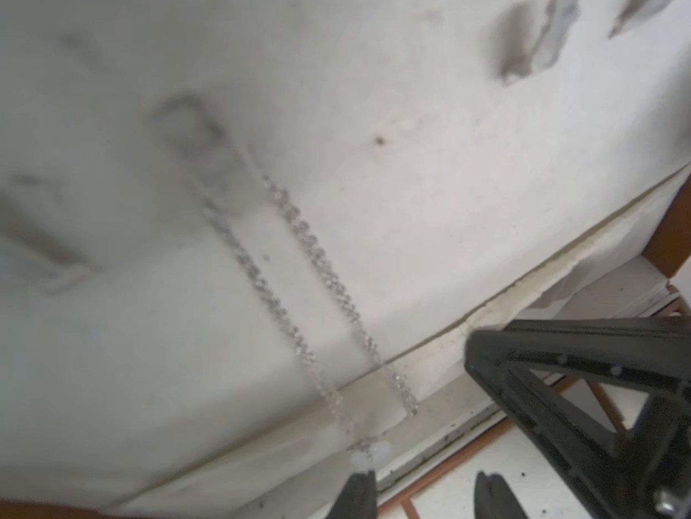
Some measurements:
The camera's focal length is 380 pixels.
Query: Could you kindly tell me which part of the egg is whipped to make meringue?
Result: The egg white
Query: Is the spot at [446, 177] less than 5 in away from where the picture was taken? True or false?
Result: True
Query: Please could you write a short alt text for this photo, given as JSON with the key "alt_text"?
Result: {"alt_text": "Two chain-like strands against a pale surface, with black gripper parts at the edge of the view"}
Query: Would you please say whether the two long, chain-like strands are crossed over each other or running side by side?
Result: The two strands are running side by side.
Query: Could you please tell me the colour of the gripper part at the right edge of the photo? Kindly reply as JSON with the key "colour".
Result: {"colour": "black"}
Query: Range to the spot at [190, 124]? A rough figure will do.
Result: 2 in
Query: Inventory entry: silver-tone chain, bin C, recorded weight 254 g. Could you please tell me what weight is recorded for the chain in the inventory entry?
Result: The recorded weight of the chain is 254 g.
